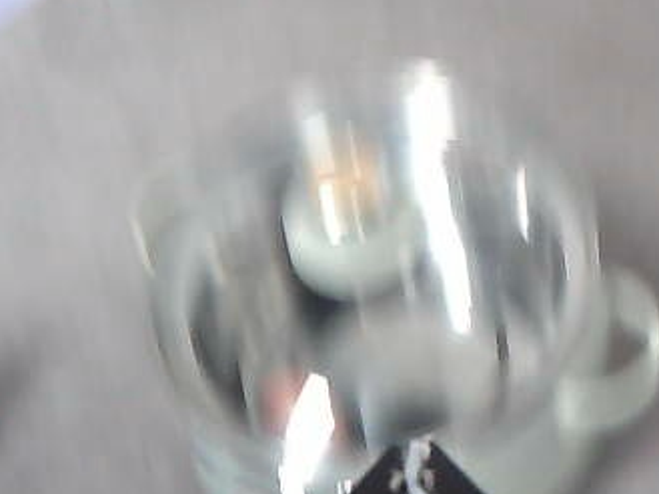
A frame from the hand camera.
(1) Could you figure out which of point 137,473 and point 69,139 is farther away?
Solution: point 69,139
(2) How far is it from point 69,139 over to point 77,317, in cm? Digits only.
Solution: 20.0
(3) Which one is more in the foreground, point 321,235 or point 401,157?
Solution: point 321,235
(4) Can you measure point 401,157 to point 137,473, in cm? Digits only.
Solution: 26.0
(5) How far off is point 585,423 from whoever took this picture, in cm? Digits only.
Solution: 41.9
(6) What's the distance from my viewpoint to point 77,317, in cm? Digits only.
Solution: 68.0
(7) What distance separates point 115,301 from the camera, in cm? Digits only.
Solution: 68.3
